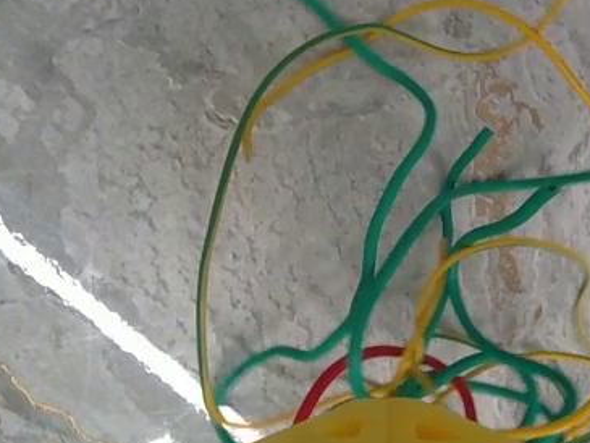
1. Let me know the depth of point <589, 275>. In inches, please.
7.2 inches
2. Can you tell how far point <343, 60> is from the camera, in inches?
5.7 inches
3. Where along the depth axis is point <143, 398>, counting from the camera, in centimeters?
16.6 centimeters
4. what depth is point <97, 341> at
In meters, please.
0.158 meters
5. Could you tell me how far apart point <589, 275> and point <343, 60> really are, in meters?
0.102 meters
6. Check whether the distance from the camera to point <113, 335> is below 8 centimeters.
No
